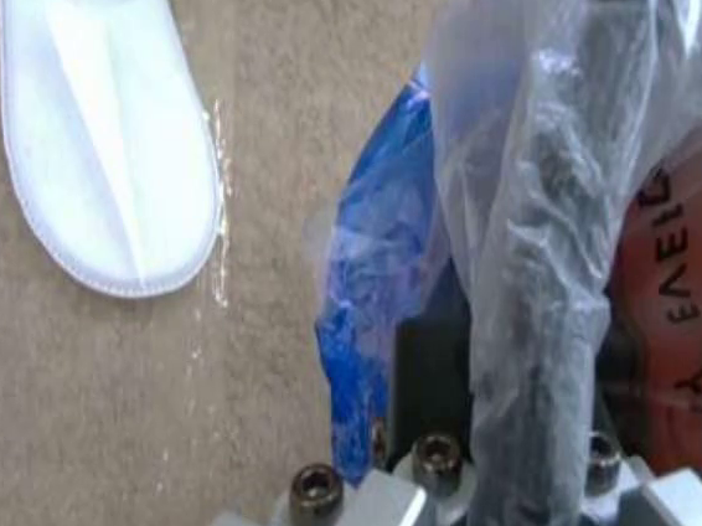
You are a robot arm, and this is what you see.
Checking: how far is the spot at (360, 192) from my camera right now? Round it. Approx. 17 cm.
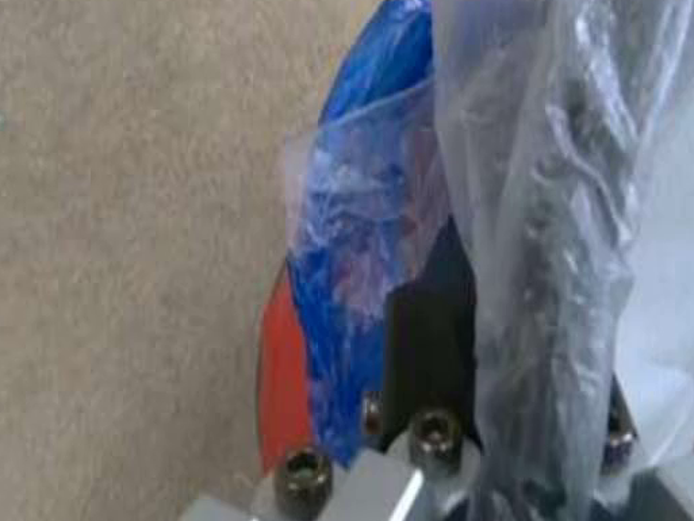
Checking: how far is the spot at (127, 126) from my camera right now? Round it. Approx. 37 cm.
